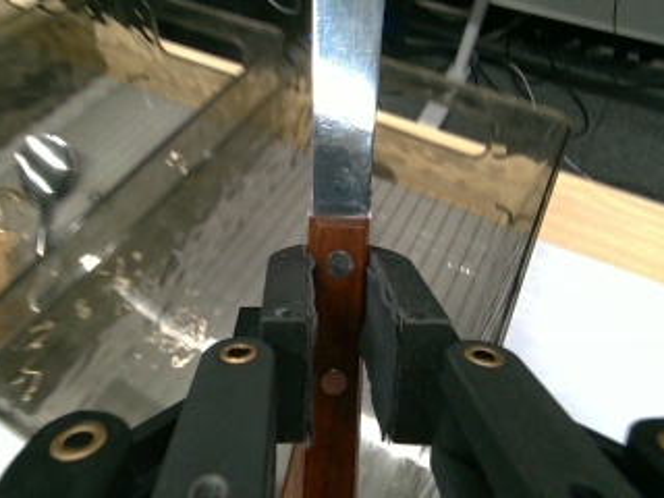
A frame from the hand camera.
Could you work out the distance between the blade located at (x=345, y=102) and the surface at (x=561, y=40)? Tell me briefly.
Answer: Somewhere around 1.885 m.
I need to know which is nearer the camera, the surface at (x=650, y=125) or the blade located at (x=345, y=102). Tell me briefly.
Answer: I'd say the blade located at (x=345, y=102).
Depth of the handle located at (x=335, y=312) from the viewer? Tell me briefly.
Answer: 0.092 m from the camera.
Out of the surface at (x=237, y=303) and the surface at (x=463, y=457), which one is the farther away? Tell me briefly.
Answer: The surface at (x=237, y=303) is the farther one.
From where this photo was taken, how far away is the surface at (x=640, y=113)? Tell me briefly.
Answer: The surface at (x=640, y=113) sits about 1.438 m away.
